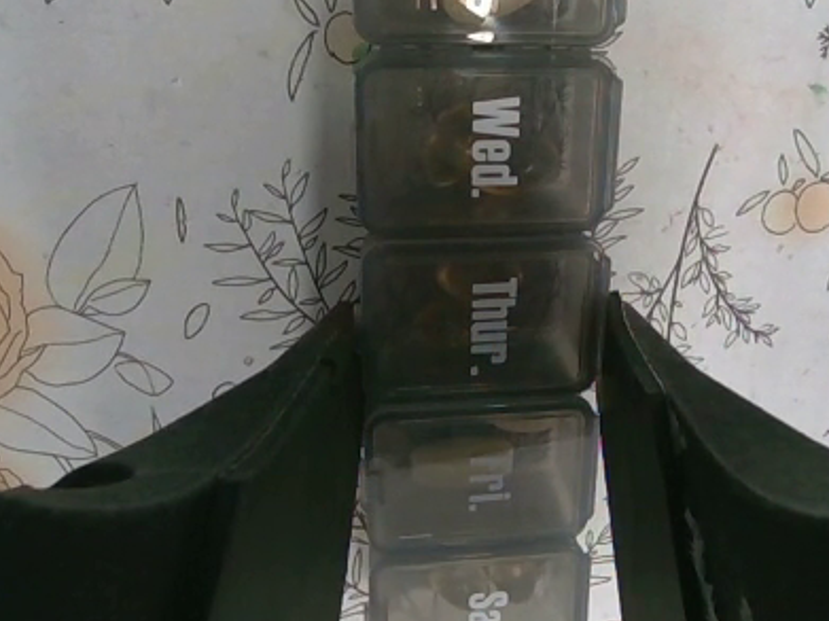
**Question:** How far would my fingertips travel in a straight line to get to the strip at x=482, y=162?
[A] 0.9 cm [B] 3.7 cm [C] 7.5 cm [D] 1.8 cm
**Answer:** B

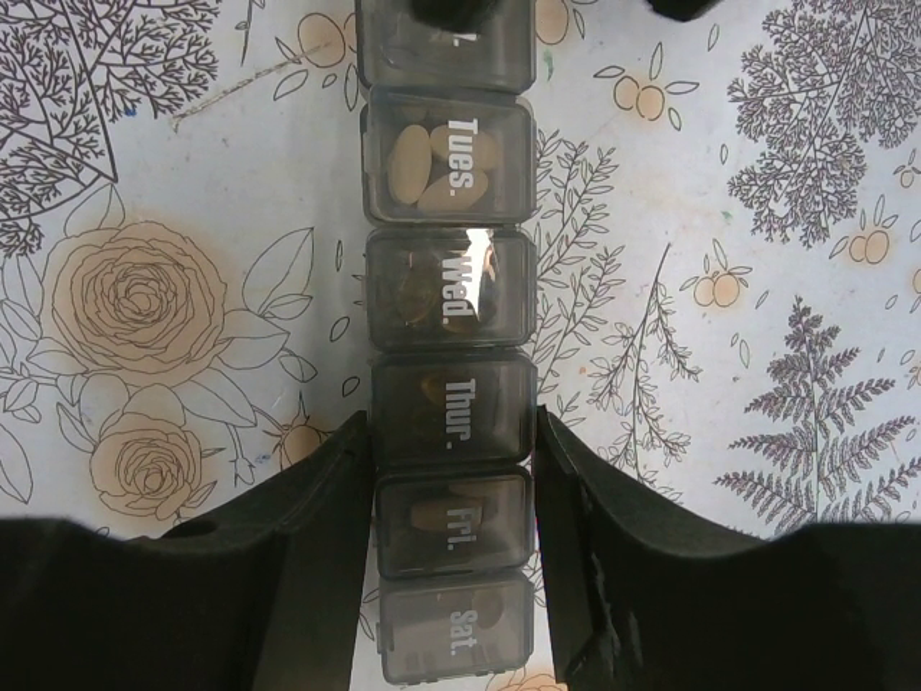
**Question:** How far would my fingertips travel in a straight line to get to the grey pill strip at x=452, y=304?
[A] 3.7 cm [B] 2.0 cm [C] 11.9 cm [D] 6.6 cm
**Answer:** A

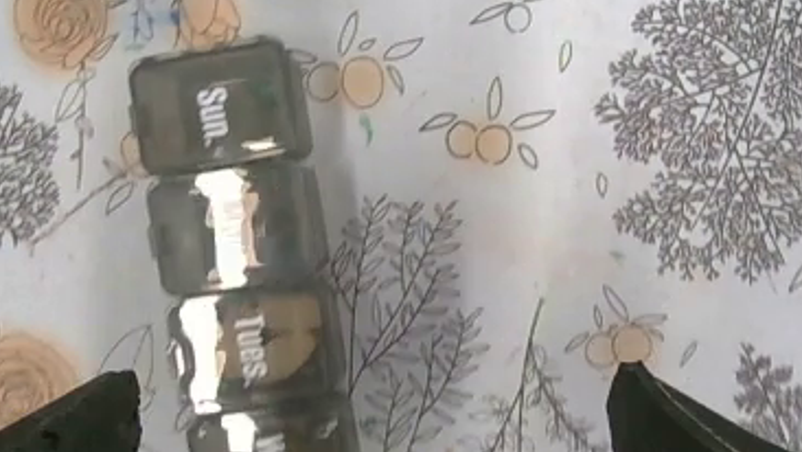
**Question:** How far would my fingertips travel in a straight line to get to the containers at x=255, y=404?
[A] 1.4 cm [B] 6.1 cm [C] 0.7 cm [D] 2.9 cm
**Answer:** B

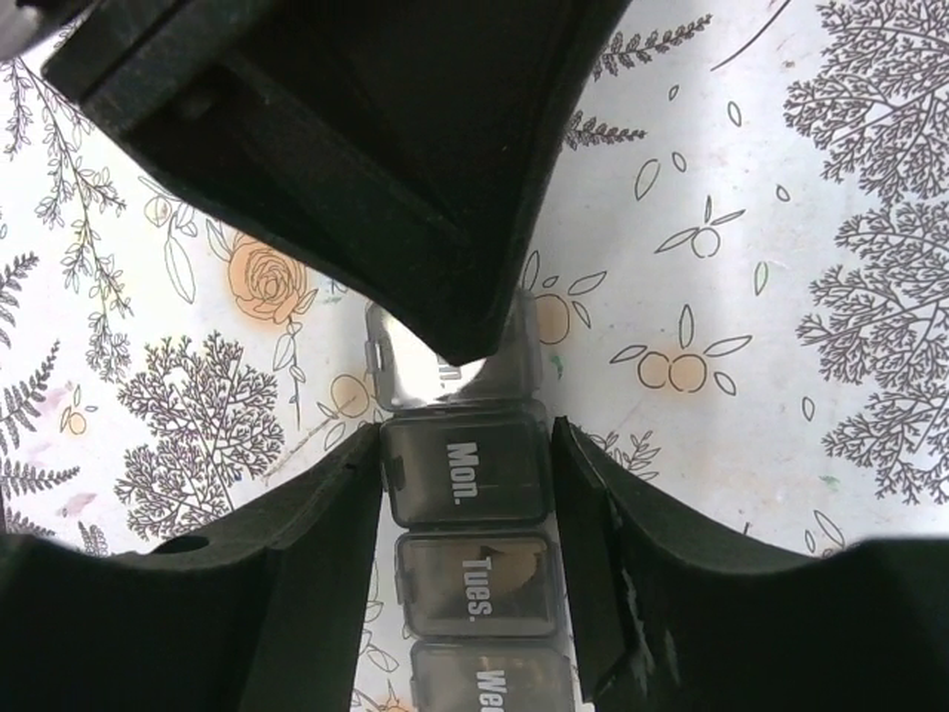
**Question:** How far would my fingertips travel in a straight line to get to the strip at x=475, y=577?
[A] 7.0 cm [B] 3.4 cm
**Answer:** B

